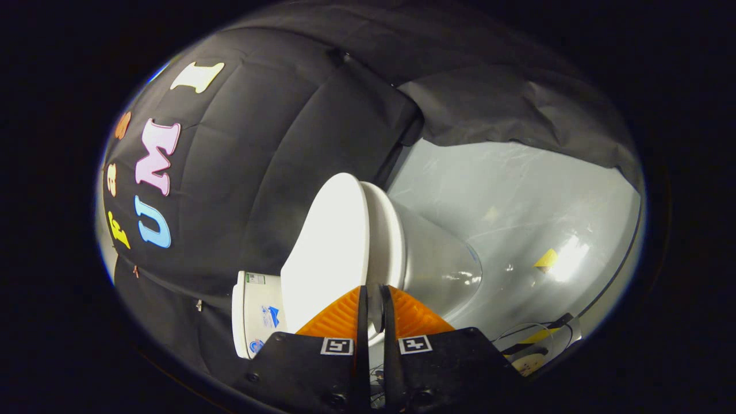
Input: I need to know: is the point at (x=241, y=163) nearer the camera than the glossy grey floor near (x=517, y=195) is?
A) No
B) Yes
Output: A
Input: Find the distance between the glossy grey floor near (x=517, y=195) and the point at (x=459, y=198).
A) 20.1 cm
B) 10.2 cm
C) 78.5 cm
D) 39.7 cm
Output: A
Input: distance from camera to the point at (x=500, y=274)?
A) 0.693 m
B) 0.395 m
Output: B
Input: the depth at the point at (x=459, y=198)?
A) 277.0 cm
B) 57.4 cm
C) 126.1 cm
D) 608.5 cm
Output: B
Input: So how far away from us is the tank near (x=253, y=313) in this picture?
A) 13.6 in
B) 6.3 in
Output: A
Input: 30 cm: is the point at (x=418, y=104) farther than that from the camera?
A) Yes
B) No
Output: A
